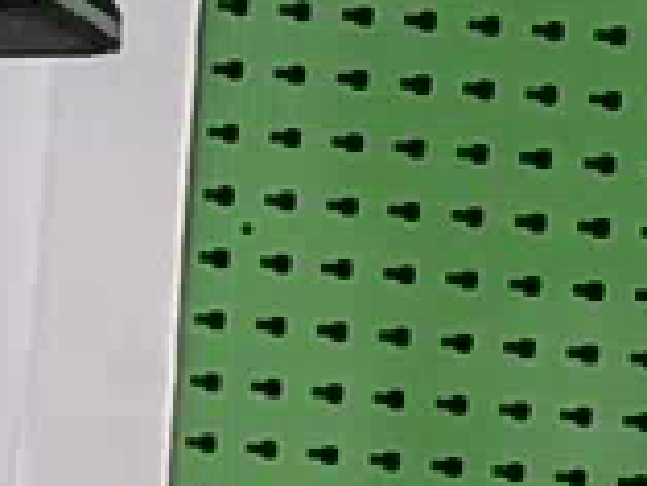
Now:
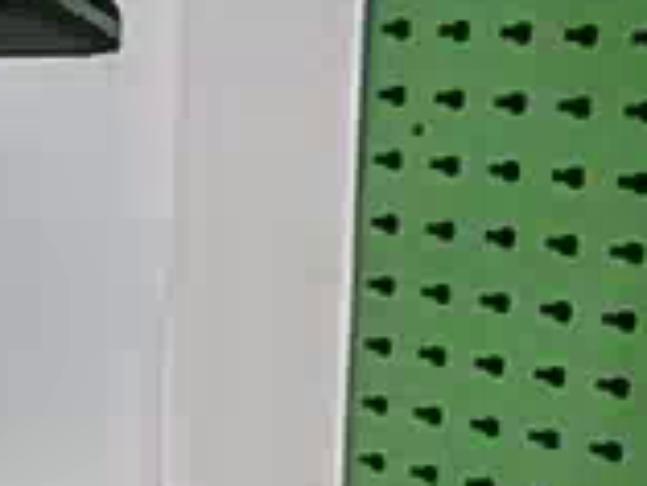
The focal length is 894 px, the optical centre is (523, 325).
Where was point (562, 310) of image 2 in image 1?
[336, 390]
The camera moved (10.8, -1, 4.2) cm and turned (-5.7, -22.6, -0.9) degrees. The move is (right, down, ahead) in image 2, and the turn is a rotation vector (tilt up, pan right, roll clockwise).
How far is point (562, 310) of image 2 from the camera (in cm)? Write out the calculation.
Same point in image 1: (336, 390)
Lens distortion: small
Without the rotation = (336, 390) rotated by (5.7, 22.6, 0.9) degrees = (693, 300)
Disparity in x = 693 - 562 = 131 px
Pixels from centre = 693 - 523 = 170 px
Depth = (focal length * move right - pixels from centre * move ahead) / disparity = (894 * 10.8 - 170 * 4.2) / 131 = (9655.2 - 714) / 131 = 8941.2 / 131 = 68.3 cm
